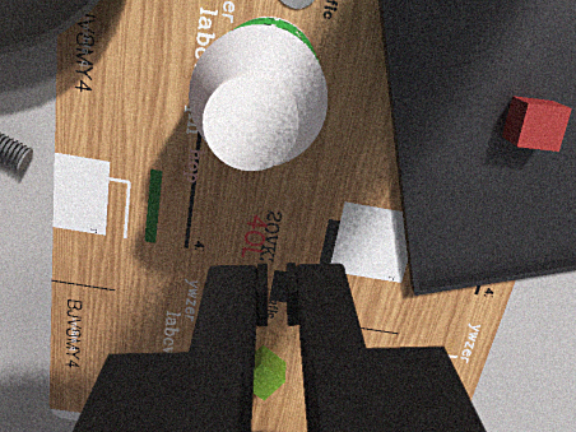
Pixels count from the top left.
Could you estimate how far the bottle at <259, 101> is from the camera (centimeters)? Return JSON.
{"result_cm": 17.5}
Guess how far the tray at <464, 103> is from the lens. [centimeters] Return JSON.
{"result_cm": 31.7}
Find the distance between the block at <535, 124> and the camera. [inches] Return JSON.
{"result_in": 11.7}
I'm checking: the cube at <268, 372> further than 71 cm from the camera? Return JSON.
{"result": false}
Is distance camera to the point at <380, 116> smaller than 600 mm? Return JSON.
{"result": true}
